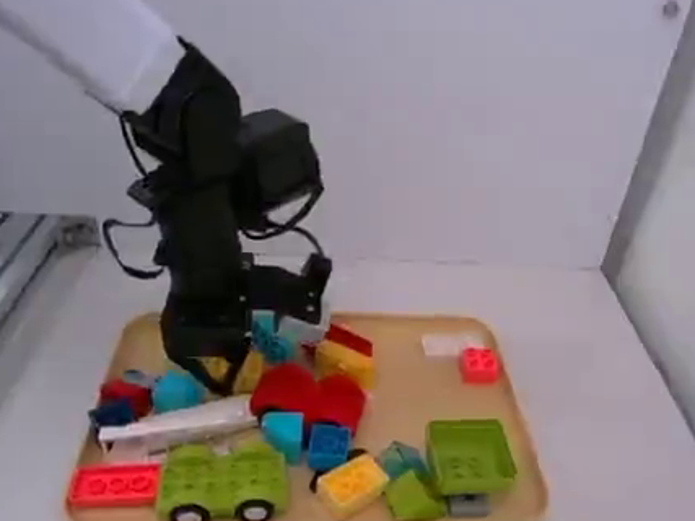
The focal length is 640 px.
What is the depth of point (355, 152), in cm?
71.6
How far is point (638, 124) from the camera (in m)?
0.710
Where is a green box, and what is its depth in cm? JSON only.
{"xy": [471, 458], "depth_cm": 52.8}
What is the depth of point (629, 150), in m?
0.731
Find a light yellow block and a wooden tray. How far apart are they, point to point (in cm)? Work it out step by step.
Light yellow block: at (352, 485), depth ≈ 49.6 cm
Wooden tray: at (420, 388), depth ≈ 62.0 cm
Offset in the image plane ≈ 9.1 cm
Depth offset = 62.0 - 49.6 = 12.4 cm
Total distance = √(offset in the image plane² + depth offset²) = √(9.1² + 12.4²) = 15.4 cm
